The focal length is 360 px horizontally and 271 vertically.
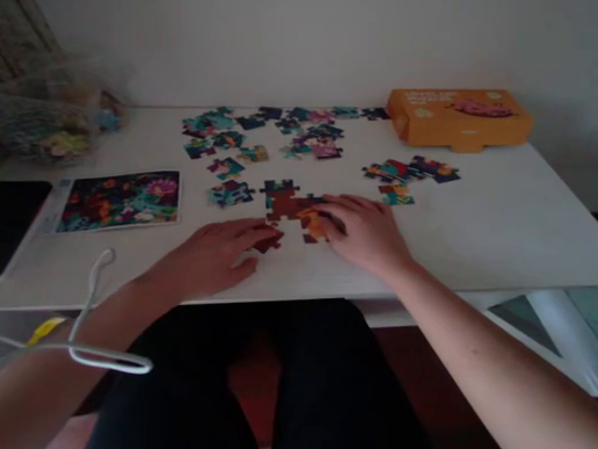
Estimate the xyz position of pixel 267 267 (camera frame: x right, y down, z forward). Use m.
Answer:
(-0.038, 0.063, 0.467)

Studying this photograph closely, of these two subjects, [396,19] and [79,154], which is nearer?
[79,154]

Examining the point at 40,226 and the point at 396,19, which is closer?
the point at 40,226

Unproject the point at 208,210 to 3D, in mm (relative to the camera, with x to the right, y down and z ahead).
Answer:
(-128, -29, 523)

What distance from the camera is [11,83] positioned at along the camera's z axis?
48.0cm

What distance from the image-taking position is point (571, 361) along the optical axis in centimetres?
74.9

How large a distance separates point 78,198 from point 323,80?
524 mm

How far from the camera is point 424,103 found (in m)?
0.607

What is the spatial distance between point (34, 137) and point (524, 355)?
672mm

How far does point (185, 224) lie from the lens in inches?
19.87

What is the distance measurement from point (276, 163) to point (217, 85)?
0.846 ft

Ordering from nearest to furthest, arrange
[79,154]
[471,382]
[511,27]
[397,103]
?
[471,382] → [79,154] → [397,103] → [511,27]

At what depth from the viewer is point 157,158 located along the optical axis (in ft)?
1.880

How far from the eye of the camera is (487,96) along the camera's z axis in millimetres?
641

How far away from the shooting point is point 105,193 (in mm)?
533

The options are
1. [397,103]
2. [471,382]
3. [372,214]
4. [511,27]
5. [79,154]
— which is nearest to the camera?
[471,382]

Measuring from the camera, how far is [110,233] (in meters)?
0.491

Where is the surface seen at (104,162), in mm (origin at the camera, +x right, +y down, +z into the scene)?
(-311, -132, 562)

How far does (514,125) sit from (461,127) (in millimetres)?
103

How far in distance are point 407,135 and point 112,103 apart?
20.50 inches

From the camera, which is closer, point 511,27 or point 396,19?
point 396,19

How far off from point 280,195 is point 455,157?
31.8 centimetres

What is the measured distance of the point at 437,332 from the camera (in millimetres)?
395
